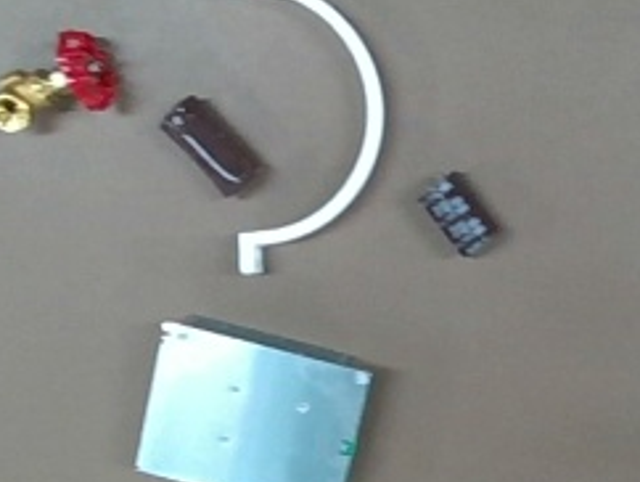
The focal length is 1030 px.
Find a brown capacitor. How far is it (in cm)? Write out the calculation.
Pixel: (191, 120)
Edges: (177, 106), (249, 184)
Span in the image = √((249 - 177)² + (184 - 106)²) = 106 px
Actual span ≈ 6.4 cm
Distance from the camera = focal length × actual span / span in the image = 1030 × 6.4 / 106 = 62.2 cm
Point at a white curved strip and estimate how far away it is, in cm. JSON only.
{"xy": [252, 244], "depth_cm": 63.2}
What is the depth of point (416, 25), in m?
0.629
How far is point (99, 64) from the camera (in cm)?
62.3
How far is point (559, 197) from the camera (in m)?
0.636
